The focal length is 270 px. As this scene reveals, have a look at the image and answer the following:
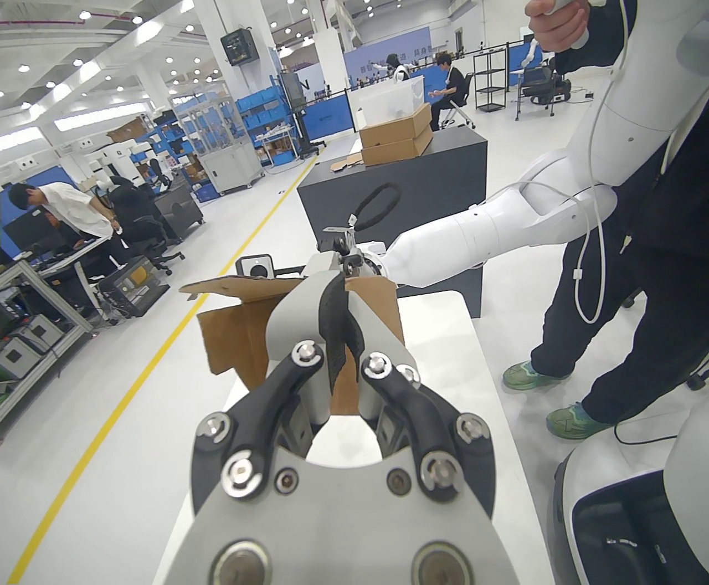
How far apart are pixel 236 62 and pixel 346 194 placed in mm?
6064

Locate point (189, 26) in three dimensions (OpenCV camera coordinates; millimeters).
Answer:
(-3185, -5499, 4903)

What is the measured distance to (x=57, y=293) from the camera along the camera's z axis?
2.188 m

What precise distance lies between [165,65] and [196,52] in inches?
29.21

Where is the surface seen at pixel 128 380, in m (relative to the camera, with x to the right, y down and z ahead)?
(-1.541, 0.599, 1.806)

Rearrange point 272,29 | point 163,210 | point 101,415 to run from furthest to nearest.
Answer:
1. point 272,29
2. point 163,210
3. point 101,415

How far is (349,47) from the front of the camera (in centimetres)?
577.3

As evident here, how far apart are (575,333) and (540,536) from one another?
75.0 centimetres

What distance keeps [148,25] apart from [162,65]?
39.64 inches

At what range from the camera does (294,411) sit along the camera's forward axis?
8.0 centimetres

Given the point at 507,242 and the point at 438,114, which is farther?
the point at 438,114

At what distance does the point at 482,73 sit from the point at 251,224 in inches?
178.91

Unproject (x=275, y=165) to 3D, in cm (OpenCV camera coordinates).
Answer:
(-155.0, -290.2, 581.0)

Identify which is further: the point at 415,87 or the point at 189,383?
the point at 189,383

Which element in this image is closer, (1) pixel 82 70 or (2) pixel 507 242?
(2) pixel 507 242

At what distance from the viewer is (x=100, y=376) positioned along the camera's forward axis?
192.5cm

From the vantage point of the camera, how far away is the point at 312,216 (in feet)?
3.720

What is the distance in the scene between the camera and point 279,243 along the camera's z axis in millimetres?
2876

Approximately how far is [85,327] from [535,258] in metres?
3.783

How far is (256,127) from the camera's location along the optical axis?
5.473 metres

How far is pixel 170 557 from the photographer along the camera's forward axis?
404mm

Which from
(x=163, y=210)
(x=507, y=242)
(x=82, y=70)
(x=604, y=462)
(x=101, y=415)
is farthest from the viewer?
(x=82, y=70)

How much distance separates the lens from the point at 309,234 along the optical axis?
9.312ft
